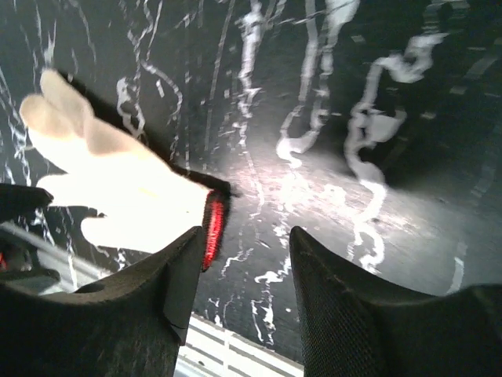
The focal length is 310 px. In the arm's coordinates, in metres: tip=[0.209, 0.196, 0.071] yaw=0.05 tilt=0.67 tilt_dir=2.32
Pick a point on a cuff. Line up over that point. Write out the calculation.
Cuff: pixel (212, 228)
Where the gripper would land: (287, 194)
Gap right in the image ~ -0.053 m
Gap up in the image ~ -0.032 m
Image right, in the arm's axes = (cos(yaw), sin(yaw)) = (cos(0.05), sin(0.05)) = (0.999, 0.050)
Image up, in the arm's axes = (-sin(yaw), cos(yaw)) = (-0.050, 0.999)
Move = gap right * image right + gap up * image up = -0.053 * (0.999, 0.050) + (-0.032) * (-0.050, 0.999) = (-0.051, -0.035) m
Goal = tip + move = (0.209, 0.196) + (-0.051, -0.035) = (0.158, 0.161) m
Distance to move = sqrt((-0.051)**2 + (-0.035)**2) = 0.062 m
Already lined up (within 0.02 m)? 0.062 >= 0.02, so no
